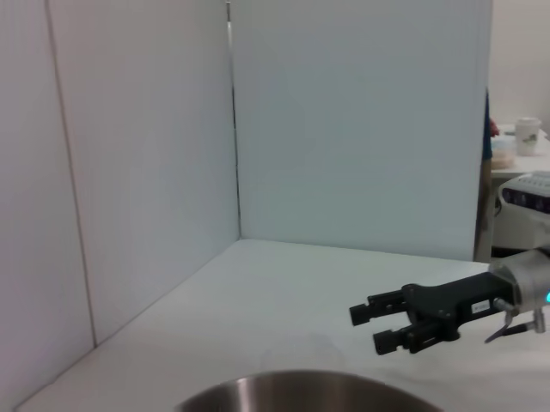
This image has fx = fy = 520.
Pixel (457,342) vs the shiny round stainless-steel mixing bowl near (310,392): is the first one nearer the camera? No.
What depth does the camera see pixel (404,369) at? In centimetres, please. Somewhere near 54.4 cm.
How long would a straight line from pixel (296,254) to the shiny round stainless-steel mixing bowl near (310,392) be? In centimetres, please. ~48.6 cm
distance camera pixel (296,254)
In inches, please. Close to 34.3 in.
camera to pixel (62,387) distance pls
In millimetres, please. 533 mm from the camera.
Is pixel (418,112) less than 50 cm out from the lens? No.
